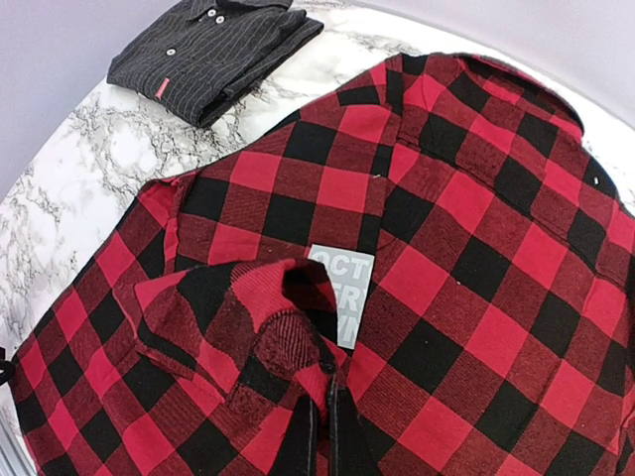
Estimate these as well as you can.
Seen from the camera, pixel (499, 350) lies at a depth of 21.1cm.
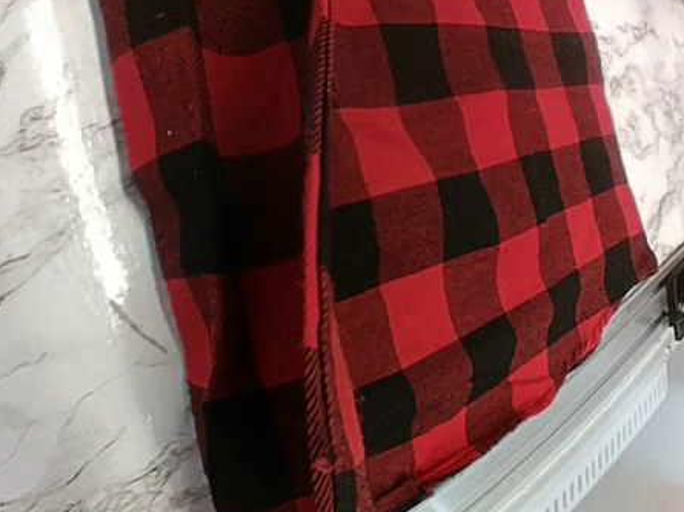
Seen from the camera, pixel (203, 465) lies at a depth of 18.6cm.
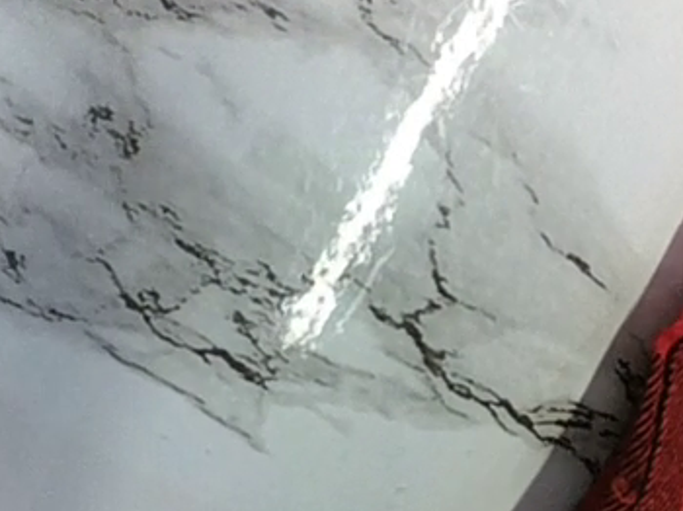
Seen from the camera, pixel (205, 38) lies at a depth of 7.9cm.
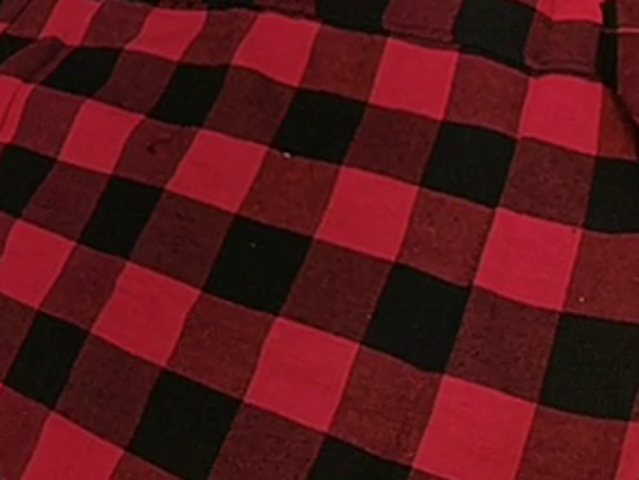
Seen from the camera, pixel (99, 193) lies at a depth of 37.6cm.
